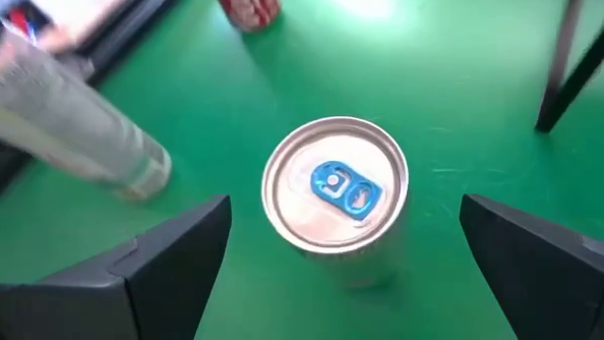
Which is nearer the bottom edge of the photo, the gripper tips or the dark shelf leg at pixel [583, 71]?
The gripper tips.
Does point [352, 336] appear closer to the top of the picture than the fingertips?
No.
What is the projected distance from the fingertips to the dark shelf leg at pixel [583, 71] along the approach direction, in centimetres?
10.0 cm.
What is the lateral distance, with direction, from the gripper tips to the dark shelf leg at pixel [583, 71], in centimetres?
14.1 cm right.
